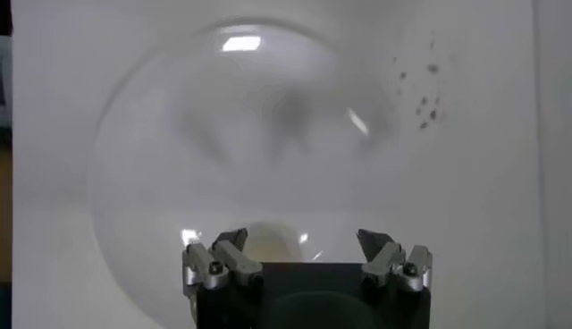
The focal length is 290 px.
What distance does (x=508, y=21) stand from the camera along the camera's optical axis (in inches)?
14.62

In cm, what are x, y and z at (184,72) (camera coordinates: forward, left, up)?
(28.9, 10.4, 9.2)

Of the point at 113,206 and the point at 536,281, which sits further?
the point at 536,281

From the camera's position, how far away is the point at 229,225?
0.31 metres

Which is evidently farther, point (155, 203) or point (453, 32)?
point (453, 32)

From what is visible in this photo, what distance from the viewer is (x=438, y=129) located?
353 mm

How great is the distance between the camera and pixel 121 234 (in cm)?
28.3

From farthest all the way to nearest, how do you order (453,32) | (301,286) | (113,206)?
1. (453,32)
2. (113,206)
3. (301,286)

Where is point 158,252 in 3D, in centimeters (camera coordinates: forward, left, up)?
(29.2, 13.1, -8.7)

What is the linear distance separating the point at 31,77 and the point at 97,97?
2.39 inches

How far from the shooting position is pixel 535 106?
1.235ft

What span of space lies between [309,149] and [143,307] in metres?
0.23

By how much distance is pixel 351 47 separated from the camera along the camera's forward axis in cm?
33.5

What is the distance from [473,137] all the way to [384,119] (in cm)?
12.1

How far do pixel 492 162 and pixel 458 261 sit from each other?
13.1cm

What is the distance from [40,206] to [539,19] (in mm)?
617

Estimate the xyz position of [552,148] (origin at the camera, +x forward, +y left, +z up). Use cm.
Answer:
(36.7, -33.4, 2.1)

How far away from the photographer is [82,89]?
0.940ft

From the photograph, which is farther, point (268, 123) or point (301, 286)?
point (268, 123)

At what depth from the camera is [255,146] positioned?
313 millimetres

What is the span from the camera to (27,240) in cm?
27.6

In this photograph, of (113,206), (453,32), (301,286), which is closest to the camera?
(301,286)

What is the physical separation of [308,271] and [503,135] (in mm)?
348
